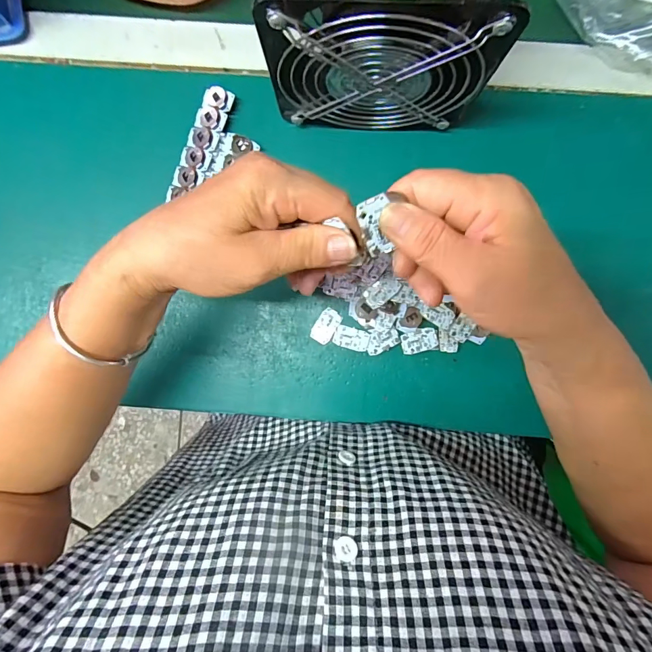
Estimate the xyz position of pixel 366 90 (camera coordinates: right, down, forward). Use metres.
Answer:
(0.029, -0.167, 0.290)

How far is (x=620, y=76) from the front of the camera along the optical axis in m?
0.349

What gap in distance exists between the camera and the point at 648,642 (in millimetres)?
187

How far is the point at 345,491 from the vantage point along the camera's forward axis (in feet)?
0.830

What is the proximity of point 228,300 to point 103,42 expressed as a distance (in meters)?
0.252

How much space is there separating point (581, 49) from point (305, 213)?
325mm

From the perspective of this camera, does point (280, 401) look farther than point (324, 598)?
Yes

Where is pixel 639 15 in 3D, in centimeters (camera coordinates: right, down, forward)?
(24.7, -24.4, 32.1)

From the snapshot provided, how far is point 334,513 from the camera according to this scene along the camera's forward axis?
0.239 m

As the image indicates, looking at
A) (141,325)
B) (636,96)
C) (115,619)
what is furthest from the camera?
(636,96)

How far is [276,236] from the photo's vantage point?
20.5 cm

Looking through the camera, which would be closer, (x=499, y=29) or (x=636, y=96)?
(x=499, y=29)

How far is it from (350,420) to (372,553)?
14.3 centimetres

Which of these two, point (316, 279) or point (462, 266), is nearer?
point (462, 266)

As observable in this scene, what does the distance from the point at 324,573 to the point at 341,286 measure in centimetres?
21.4

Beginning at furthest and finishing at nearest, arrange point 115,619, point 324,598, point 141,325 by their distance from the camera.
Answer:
1. point 141,325
2. point 324,598
3. point 115,619

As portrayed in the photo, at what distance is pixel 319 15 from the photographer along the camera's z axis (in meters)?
0.227

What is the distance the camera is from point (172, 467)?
357 millimetres

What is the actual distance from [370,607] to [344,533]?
0.037 meters

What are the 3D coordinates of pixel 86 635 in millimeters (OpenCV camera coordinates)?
(-102, 132, 174)

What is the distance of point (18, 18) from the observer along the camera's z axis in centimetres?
35.9

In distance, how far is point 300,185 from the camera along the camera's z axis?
0.649 ft

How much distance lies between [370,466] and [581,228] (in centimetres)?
28.0
